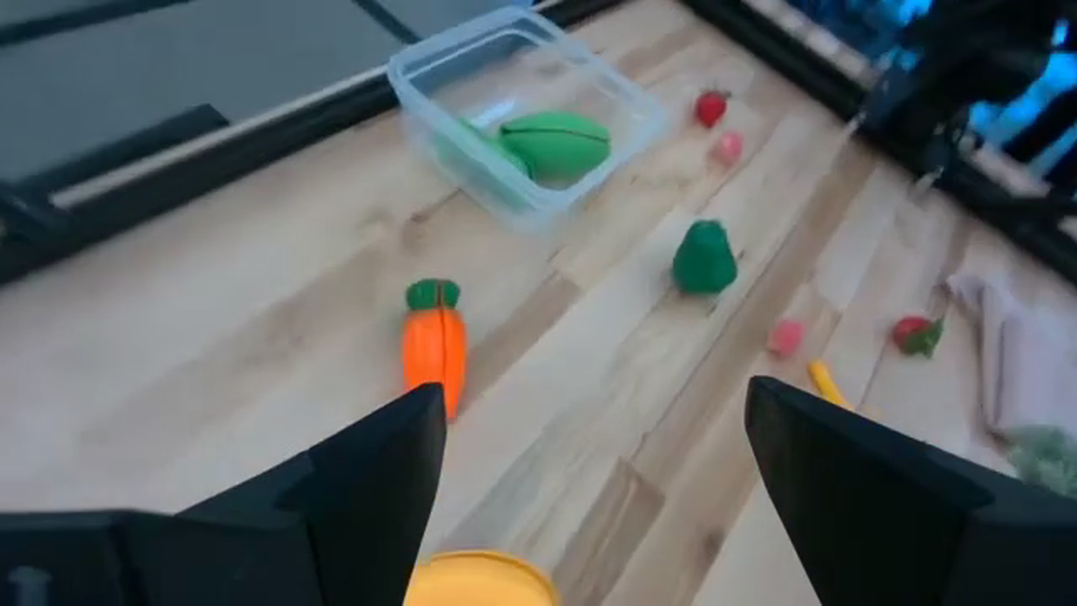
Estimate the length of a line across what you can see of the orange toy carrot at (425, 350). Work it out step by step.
Actual size: about 3.6 cm
Edges: (403, 350), (465, 350)
Apparent size = 465 - 403 = 62 px
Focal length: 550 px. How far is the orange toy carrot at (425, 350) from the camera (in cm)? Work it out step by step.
Depth = focal length * actual size / apparent size = 550 * 3.6 / 62 = 31.9 cm
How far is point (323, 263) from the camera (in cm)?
36.2
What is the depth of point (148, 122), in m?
1.368
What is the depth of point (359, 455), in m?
0.073
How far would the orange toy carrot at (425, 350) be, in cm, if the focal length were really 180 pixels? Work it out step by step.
Depth = focal length * actual size / apparent size = 180 * 3.6 / 62 = 10.5 cm
